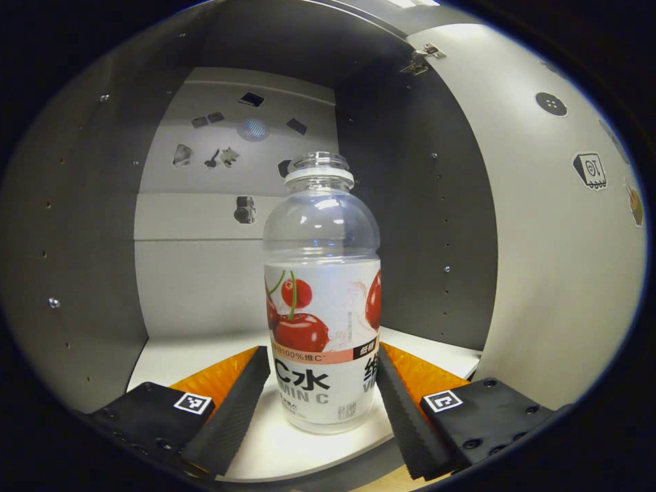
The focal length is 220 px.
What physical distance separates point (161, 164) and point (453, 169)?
404mm

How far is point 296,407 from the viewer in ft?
0.300

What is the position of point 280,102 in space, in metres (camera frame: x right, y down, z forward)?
(-0.094, -0.340, 0.358)

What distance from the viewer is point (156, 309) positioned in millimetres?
227

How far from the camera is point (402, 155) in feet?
0.932

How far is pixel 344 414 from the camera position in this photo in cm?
8.9

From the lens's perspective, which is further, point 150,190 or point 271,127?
point 271,127

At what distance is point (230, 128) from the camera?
30.4 cm

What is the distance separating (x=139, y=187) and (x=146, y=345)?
252mm

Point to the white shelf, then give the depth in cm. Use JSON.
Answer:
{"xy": [189, 356], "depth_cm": 20.0}

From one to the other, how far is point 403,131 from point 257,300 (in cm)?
37.0

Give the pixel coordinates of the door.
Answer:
(565, 274)

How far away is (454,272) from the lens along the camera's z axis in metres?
0.224

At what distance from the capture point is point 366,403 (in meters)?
0.100

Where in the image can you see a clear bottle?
(322,294)

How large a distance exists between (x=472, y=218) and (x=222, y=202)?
0.331 metres

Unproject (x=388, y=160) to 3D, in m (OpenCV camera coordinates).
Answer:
(0.095, -0.152, 0.309)

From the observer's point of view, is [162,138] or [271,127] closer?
[162,138]

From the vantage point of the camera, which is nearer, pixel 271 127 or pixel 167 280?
pixel 167 280

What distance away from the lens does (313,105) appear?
400 millimetres
